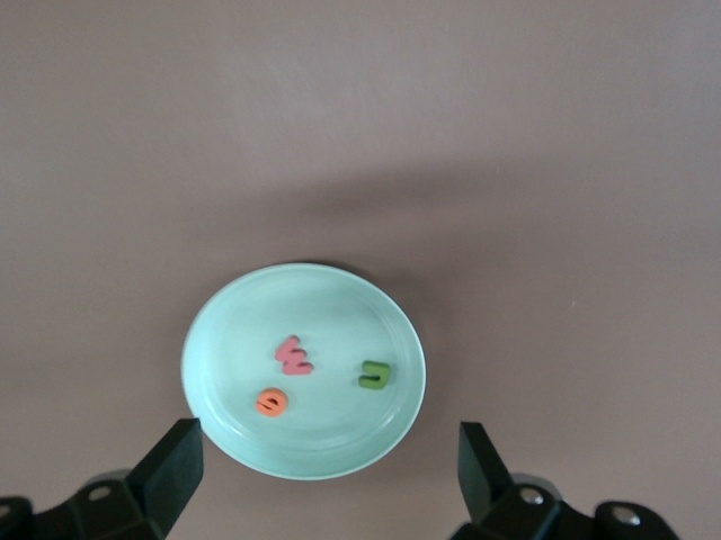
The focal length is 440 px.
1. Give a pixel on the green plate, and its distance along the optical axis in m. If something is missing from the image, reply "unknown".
(338, 440), 0.393 m
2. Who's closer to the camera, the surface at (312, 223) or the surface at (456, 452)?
the surface at (312, 223)
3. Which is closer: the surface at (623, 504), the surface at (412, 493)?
the surface at (623, 504)
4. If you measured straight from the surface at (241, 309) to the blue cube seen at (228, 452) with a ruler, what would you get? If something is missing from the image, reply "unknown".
unknown
